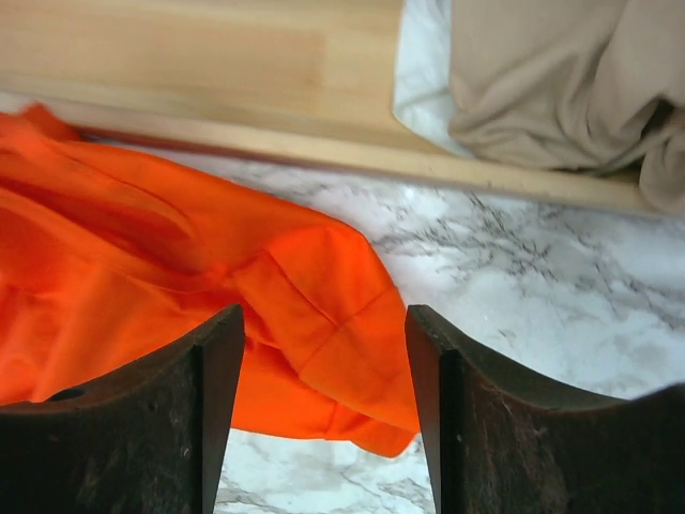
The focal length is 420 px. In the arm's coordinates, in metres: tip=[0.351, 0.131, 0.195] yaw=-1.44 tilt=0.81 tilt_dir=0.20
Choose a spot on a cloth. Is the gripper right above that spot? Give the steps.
Cloth: at (126, 245)
Where the gripper would land: (344, 270)
Error right in the image ≈ -0.141 m
Error up in the image ≈ 0.019 m
Image right, in the arm's axes = (cos(yaw), sin(yaw)) = (cos(-1.44), sin(-1.44)) = (0.130, -0.991)
Image up, in the arm's axes = (-sin(yaw), cos(yaw)) = (0.991, 0.130)
Move = error right × image right + error up × image up = -0.141 × (0.130, -0.991) + 0.019 × (0.991, 0.130) = (0.000, 0.142) m
Goal = tip + move = (0.351, 0.131) + (0.000, 0.142) = (0.351, 0.273) m
Distance to move = √(0.000² + 0.142²) = 0.142 m
Lined up (within 0.02 m)? 0.142 ≥ 0.02, so no
